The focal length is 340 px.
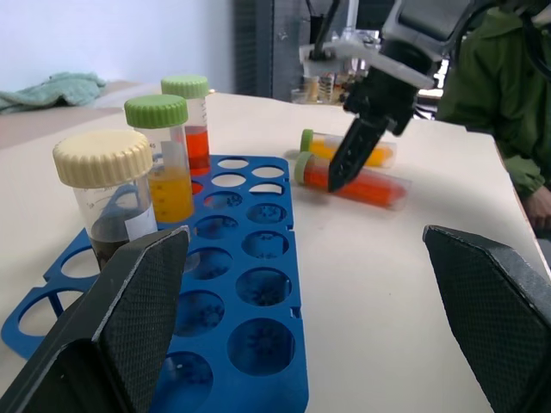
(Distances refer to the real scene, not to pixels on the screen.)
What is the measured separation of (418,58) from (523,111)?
2.426ft

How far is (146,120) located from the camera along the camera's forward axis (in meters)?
0.182

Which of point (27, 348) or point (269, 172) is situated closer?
point (27, 348)

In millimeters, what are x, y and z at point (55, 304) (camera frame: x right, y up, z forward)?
(-110, -48, 169)

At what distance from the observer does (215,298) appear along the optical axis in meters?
0.165

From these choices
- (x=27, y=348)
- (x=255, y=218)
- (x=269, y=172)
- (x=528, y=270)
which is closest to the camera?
(x=528, y=270)

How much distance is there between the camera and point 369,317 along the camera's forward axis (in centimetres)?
20.5

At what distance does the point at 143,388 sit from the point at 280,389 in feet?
0.223

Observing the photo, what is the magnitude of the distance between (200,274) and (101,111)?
53.7 centimetres

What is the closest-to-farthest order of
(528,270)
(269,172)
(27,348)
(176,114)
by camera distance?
(528,270) → (27,348) → (176,114) → (269,172)

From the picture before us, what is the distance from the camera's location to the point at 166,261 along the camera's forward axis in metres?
0.083

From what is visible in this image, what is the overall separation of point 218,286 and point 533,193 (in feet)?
2.952

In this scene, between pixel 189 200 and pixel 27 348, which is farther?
pixel 189 200

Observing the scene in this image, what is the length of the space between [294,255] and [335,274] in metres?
0.063

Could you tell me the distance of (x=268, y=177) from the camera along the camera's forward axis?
27.6 centimetres

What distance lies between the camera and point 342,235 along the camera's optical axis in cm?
28.3

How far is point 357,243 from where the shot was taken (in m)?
0.272

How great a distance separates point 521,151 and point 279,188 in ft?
2.774

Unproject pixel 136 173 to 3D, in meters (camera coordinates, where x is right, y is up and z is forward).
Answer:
(-0.054, 0.014, 0.131)

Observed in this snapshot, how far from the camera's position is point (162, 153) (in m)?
0.193

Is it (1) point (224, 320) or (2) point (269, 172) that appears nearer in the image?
(1) point (224, 320)

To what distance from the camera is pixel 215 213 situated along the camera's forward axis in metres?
0.226

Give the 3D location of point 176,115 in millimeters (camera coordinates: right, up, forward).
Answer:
(-54, 51, 187)
